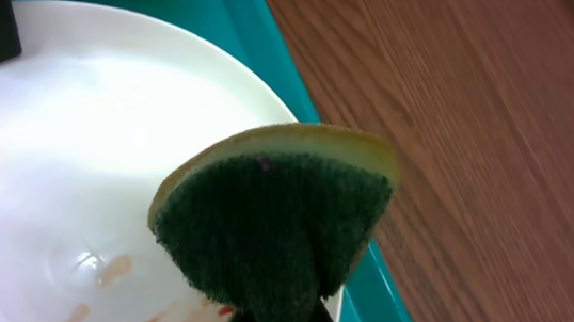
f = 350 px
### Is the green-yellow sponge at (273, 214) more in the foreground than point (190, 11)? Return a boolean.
True

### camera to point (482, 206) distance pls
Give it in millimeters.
219 millimeters, roughly.

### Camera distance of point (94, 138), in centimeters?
Approximately 14 centimeters.

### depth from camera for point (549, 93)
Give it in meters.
About 0.29 meters.

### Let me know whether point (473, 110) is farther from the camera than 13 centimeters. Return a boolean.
True

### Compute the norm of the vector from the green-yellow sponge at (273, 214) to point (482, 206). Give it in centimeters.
Straight line: 19 centimeters.

